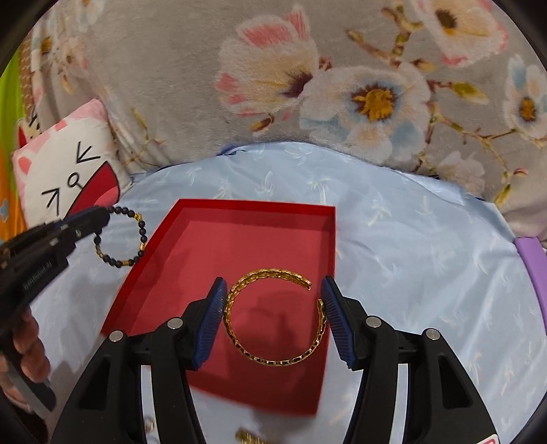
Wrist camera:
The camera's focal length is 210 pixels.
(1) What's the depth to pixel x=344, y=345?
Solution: About 2.9 inches
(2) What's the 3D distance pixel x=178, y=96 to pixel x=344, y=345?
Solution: About 17.2 inches
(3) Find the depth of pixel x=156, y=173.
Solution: About 17.5 inches
